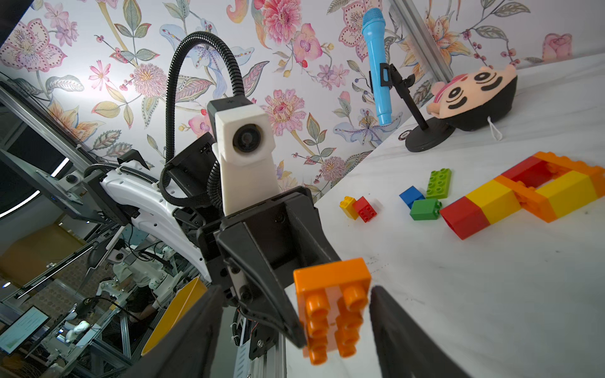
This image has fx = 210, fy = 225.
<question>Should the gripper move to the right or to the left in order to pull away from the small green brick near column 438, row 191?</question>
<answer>left</answer>
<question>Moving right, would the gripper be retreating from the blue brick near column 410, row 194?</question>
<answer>no</answer>
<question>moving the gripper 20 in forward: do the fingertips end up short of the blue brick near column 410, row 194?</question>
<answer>no</answer>
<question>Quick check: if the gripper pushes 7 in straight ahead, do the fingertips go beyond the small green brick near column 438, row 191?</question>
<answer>no</answer>
